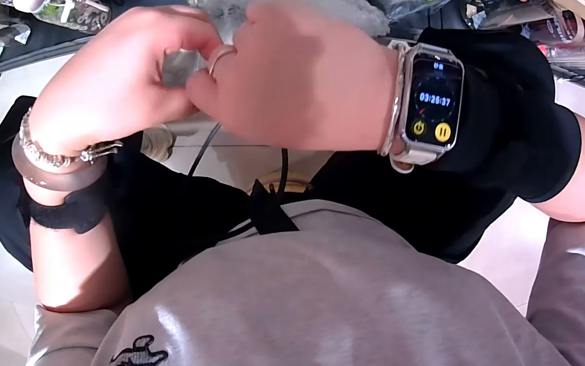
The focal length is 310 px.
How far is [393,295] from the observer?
5.95 inches

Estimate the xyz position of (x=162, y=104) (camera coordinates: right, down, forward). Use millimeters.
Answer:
(-71, -43, 155)

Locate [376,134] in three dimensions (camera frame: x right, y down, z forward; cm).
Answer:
(3.9, -2.2, 13.9)

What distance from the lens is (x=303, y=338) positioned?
152 millimetres

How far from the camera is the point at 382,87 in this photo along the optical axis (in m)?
0.129

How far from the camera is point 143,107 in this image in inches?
5.67

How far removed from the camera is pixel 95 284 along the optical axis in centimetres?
20.0

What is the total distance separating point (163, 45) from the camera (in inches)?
5.55

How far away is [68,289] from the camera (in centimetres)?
17.4

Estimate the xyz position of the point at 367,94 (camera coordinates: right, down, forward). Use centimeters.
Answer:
(3.4, -3.9, 13.0)

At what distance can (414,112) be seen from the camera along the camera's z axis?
122 mm

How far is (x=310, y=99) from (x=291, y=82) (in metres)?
0.011

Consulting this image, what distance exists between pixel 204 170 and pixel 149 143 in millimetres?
142

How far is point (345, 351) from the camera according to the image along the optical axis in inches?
5.85
